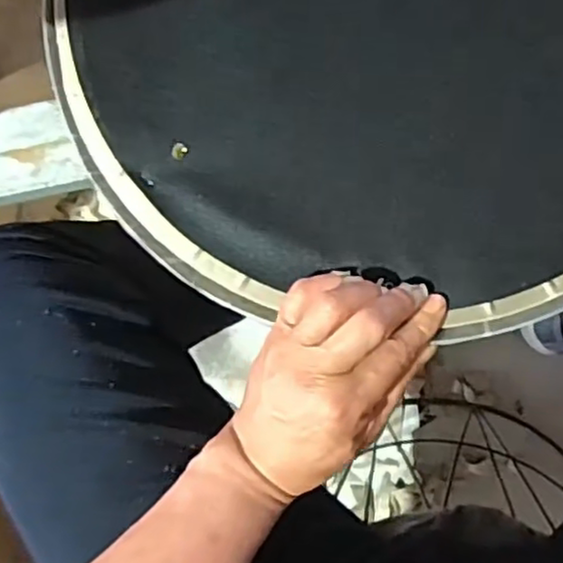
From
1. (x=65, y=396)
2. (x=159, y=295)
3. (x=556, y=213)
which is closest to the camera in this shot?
(x=556, y=213)

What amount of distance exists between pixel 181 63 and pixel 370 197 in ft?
0.521

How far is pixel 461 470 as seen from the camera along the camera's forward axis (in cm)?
96.4

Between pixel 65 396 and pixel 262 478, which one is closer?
pixel 262 478

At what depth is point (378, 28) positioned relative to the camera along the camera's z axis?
0.439m

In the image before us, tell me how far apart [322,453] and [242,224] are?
15.5 centimetres

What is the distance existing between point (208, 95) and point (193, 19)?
0.054 meters

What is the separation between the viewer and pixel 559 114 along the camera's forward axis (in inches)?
16.49

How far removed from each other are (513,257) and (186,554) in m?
0.258

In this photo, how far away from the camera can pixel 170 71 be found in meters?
0.461

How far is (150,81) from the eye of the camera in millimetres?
462

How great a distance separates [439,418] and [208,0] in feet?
2.316

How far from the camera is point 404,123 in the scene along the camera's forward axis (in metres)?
0.440

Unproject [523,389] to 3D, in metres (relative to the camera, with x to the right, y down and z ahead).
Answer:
(0.344, 0.152, 0.940)

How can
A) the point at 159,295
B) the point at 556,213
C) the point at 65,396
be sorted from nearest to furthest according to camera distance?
the point at 556,213 < the point at 65,396 < the point at 159,295

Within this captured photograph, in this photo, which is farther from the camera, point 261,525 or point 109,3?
point 109,3

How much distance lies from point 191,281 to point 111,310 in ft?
0.259

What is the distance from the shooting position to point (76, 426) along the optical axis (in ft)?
1.500

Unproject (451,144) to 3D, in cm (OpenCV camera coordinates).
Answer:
(11.3, -9.1, 43.5)

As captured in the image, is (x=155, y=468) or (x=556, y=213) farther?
(x=155, y=468)

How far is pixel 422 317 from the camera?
409 mm

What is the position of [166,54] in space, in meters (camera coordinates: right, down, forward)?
(-0.077, -0.155, 0.461)

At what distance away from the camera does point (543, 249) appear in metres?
0.410
